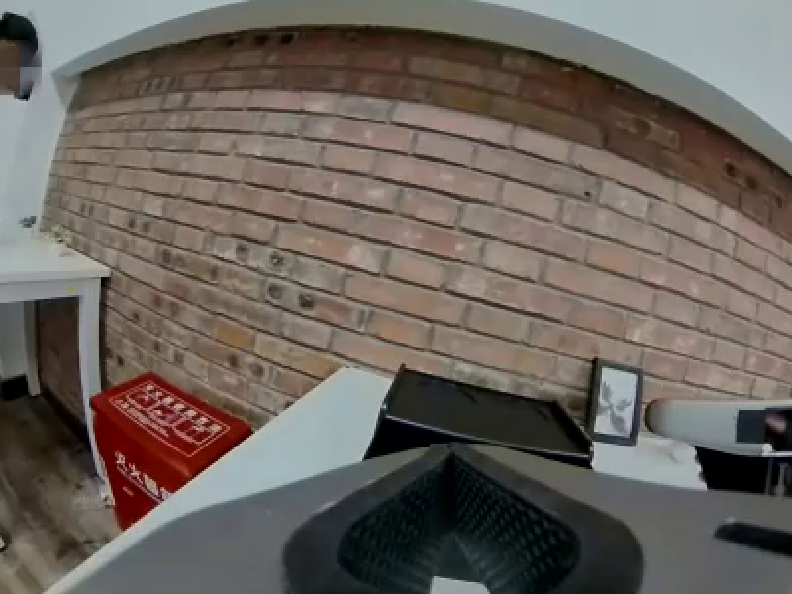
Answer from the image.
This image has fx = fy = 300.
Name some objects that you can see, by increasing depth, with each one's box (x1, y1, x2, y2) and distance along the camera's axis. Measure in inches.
- black plastic box: [364, 366, 592, 467], 12.5 in
- framed picture: [586, 358, 644, 446], 19.4 in

